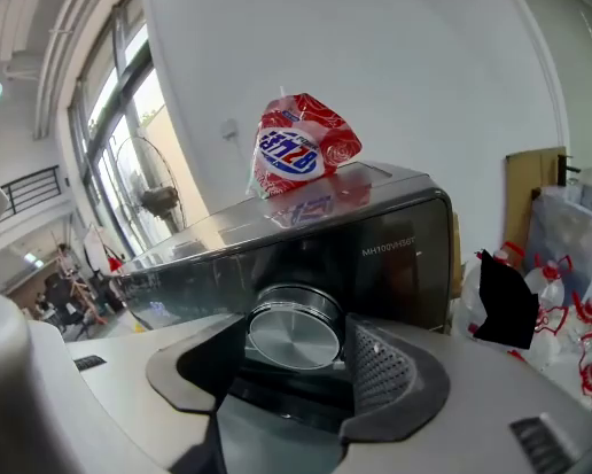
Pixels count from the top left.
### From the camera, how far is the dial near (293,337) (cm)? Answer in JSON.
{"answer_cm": 9.5}

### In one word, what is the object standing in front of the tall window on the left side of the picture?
Fan

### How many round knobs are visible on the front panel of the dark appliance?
There is one round knob.

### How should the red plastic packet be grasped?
Gently, without puncturing the plastic.

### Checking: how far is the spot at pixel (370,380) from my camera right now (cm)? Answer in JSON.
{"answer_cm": 6.6}

